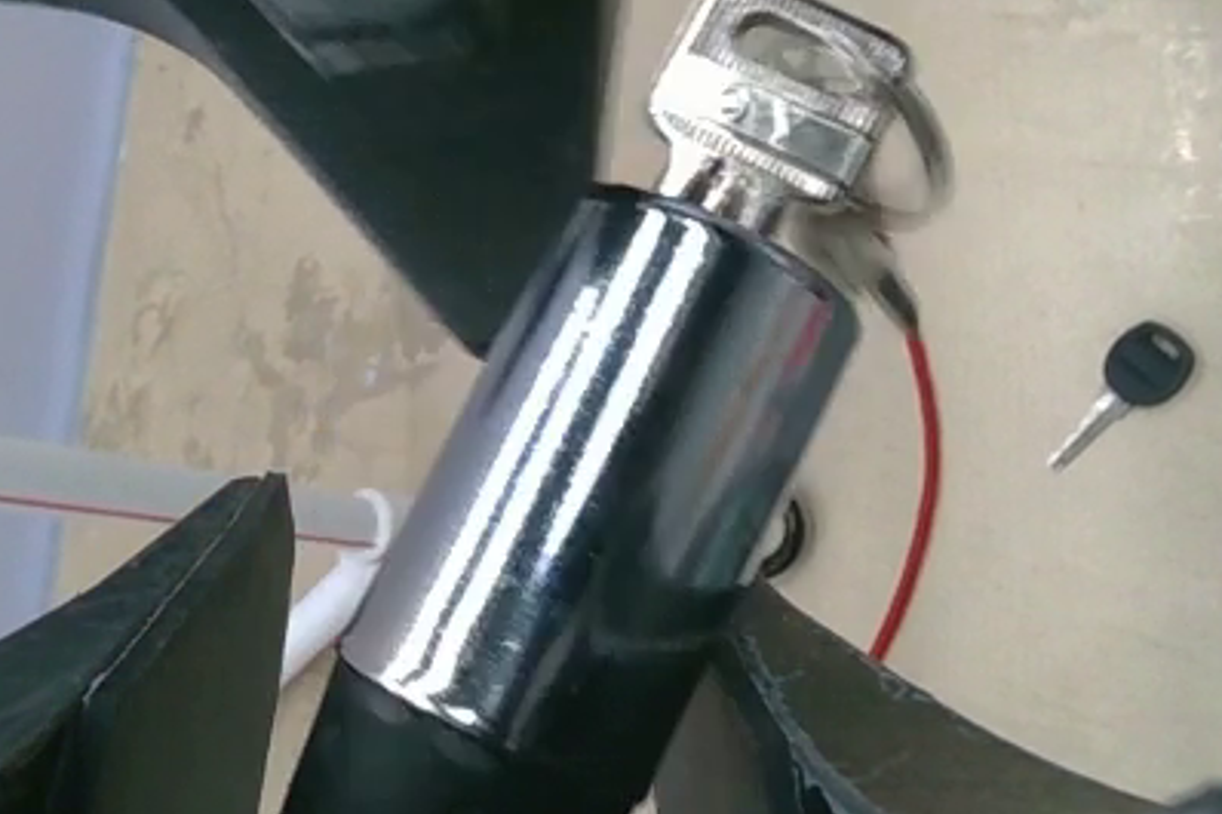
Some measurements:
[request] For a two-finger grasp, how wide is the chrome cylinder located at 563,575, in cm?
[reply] 2.7 cm
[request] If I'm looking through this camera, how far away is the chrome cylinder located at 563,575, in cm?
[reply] 10.2 cm
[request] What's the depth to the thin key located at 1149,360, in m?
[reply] 0.461 m
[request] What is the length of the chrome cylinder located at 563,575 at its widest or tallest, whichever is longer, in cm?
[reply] 4.3 cm
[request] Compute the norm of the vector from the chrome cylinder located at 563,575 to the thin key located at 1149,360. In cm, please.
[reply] 41.8 cm
